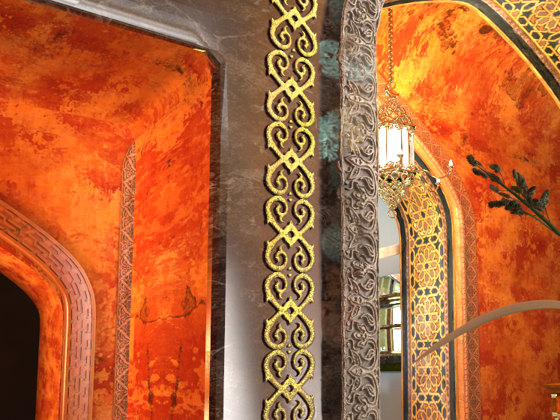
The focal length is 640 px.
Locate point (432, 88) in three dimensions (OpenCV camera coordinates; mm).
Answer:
(1802, -1507, 7827)

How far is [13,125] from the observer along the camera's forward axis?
18.9ft

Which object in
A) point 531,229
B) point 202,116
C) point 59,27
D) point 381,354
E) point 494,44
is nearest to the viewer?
point 59,27

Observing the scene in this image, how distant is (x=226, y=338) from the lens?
2761 millimetres

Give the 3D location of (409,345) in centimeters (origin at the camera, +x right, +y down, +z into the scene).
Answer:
(169, 179, 828)

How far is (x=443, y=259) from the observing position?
7.90m

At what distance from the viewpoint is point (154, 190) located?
11.7ft

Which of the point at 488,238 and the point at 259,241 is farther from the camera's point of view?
the point at 488,238

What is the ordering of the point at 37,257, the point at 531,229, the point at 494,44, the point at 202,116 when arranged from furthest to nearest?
the point at 531,229
the point at 494,44
the point at 37,257
the point at 202,116

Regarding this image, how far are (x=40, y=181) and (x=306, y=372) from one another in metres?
3.58

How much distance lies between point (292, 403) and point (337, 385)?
9.5 inches

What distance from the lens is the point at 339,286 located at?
10.0 feet

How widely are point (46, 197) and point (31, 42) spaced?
290 centimetres

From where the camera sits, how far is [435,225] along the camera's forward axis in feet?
26.6

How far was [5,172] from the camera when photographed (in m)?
5.66

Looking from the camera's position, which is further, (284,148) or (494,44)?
(494,44)

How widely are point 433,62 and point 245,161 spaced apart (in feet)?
17.5

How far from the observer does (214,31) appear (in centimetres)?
302

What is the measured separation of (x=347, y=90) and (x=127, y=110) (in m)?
1.21

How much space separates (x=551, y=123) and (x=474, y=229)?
2.27 metres

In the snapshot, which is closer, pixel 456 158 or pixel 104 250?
pixel 104 250

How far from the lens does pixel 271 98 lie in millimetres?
3070

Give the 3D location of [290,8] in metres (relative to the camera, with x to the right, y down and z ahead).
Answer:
(0.05, -0.95, 3.23)
